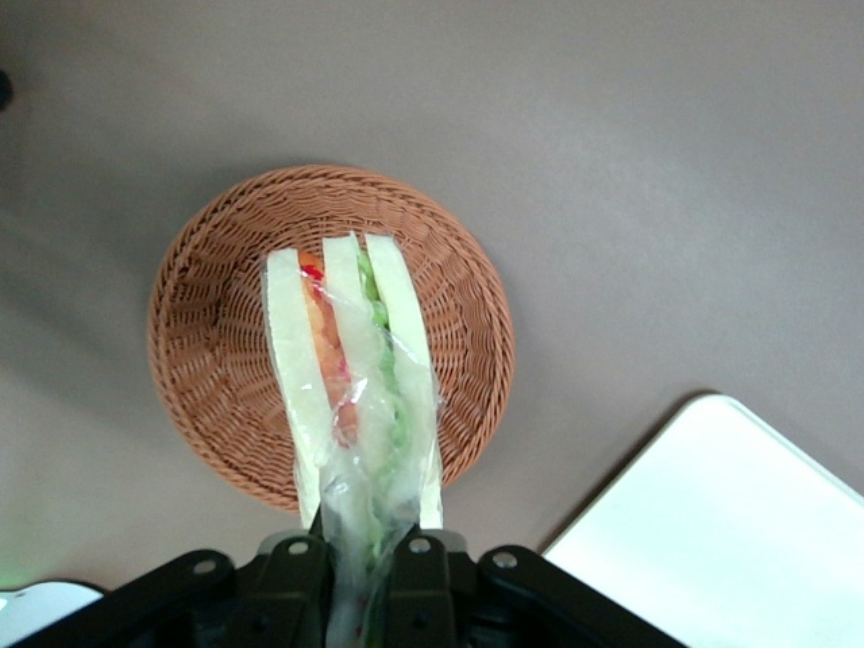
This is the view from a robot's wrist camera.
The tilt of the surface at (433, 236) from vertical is 30°.
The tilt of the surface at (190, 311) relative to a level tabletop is 61°.
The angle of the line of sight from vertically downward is 15°.
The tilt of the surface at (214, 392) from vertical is 30°.
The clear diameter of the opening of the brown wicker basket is 267 mm.
